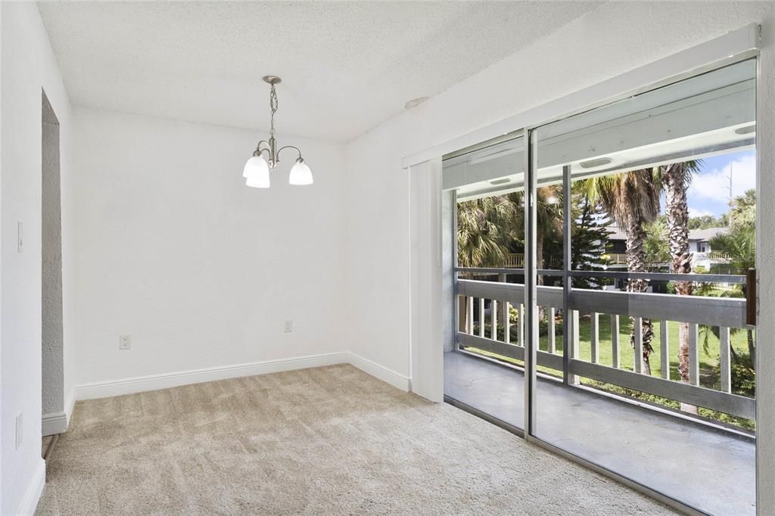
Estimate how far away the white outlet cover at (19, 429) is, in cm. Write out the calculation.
Opposite edges: (19, 414), (19, 447)
Physical size ≈ 14.3 cm
Apparent size = 447 - 414 = 33 px
Focal length ≈ 460 px
Depth = focal length * physical size / apparent size = 460 * 14.3 / 33 = 199.3 cm
